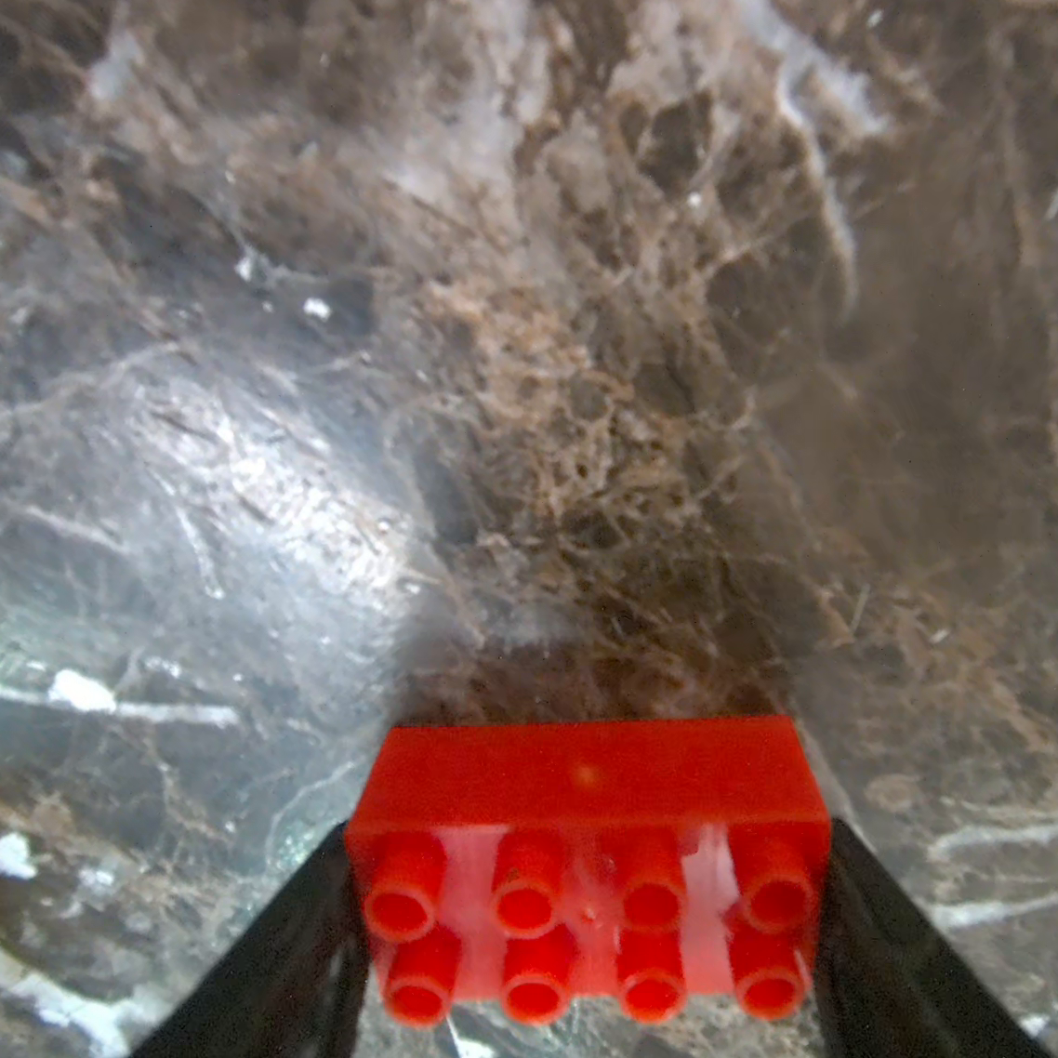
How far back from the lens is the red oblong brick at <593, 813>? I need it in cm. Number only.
8

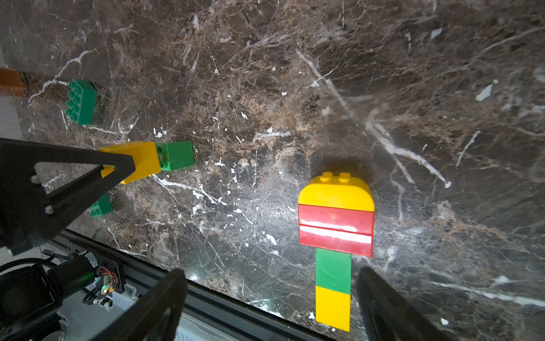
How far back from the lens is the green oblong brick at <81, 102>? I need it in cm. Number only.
32

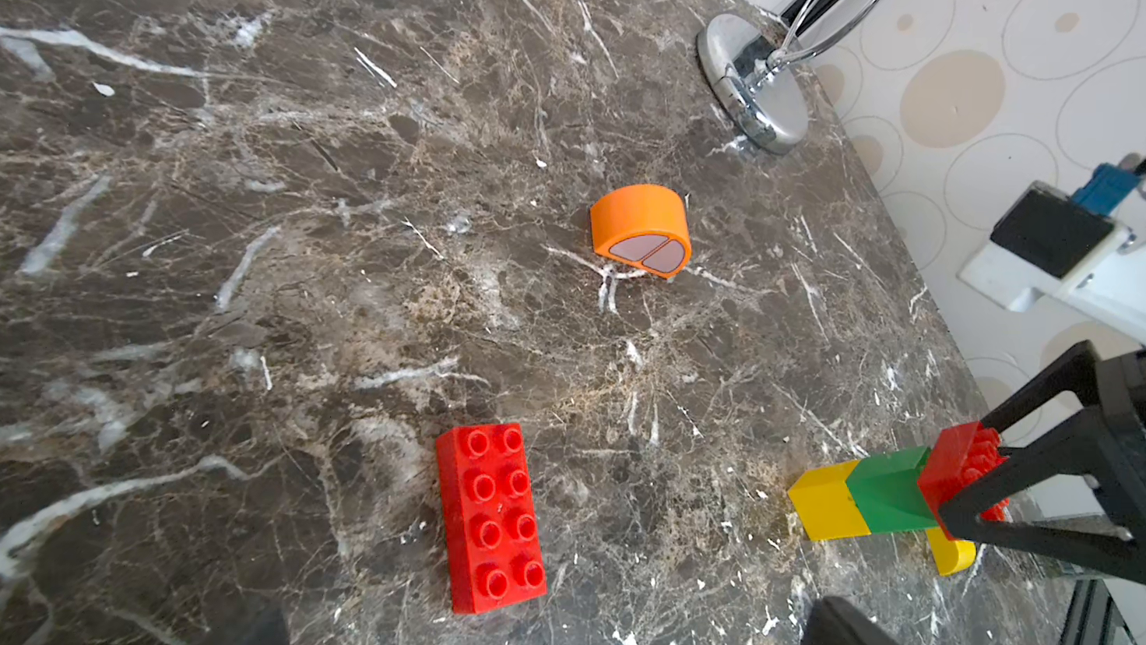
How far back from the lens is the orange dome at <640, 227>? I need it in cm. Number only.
30

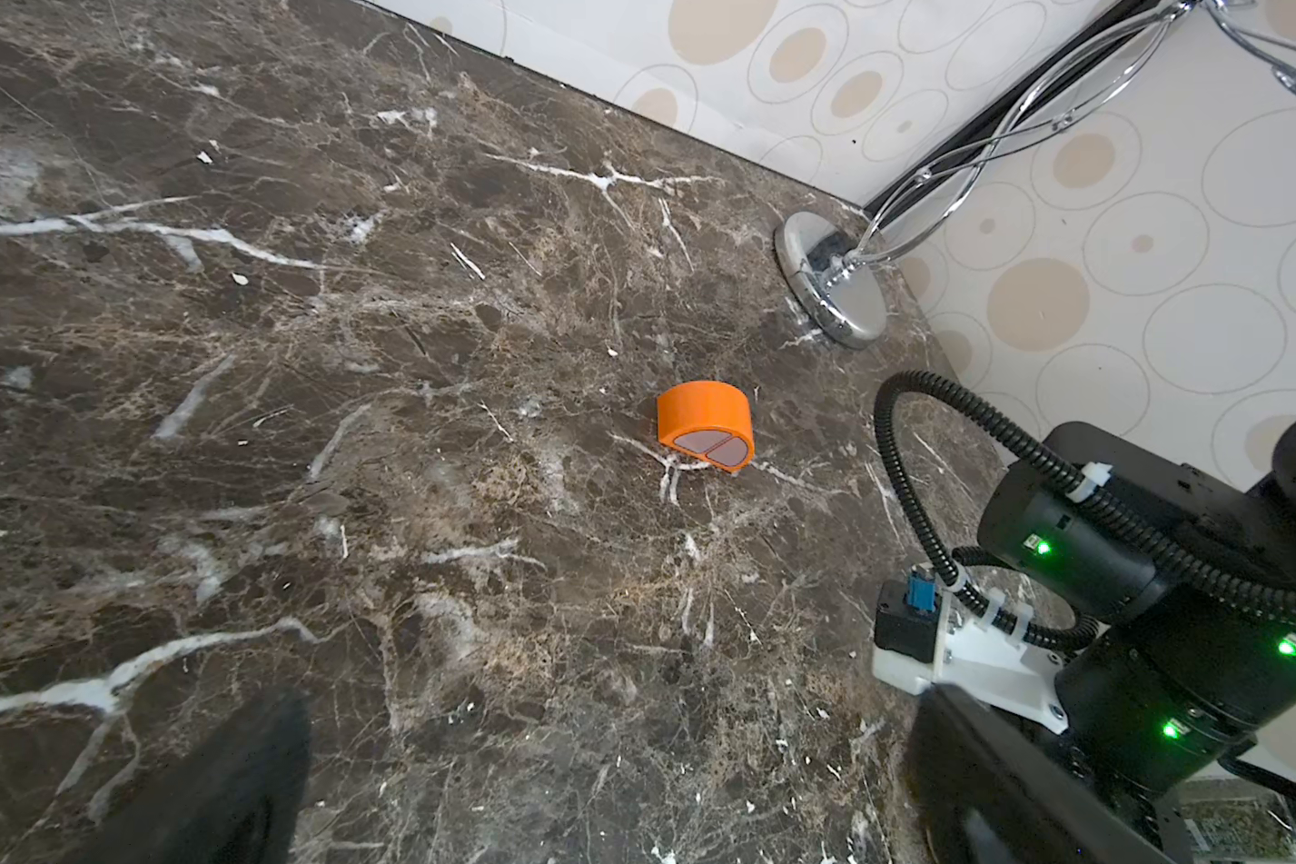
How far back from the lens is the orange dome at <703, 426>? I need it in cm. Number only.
36

